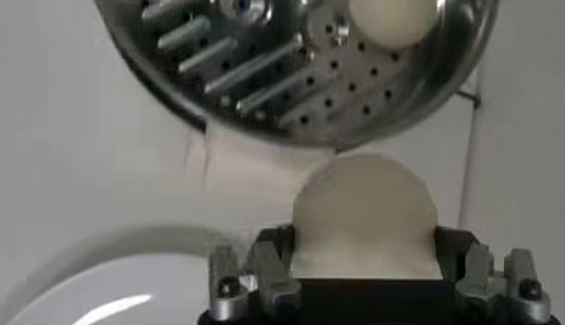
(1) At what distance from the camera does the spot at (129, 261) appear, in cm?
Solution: 44.7 centimeters.
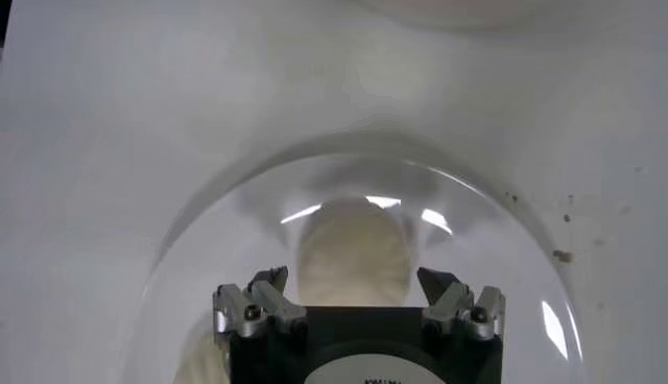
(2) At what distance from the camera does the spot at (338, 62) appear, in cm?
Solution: 26.3 centimeters.
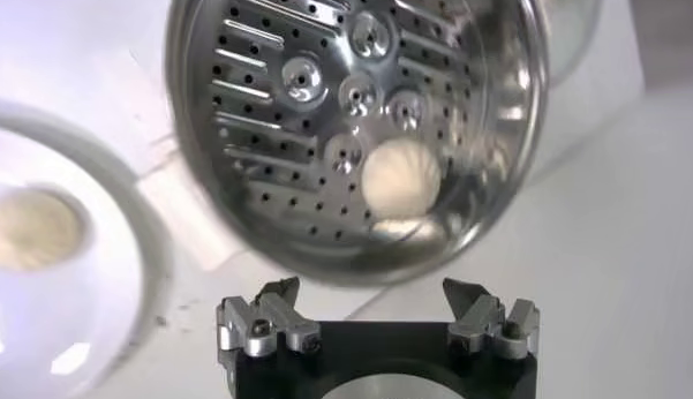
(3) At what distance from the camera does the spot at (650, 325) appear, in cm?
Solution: 69.5 centimeters.
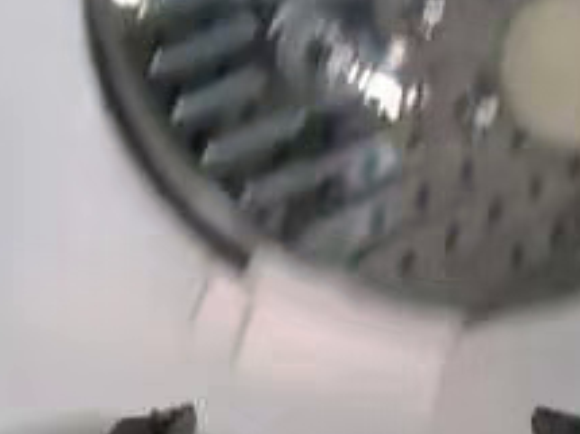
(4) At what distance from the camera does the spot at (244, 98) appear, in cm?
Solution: 39.2 centimeters.
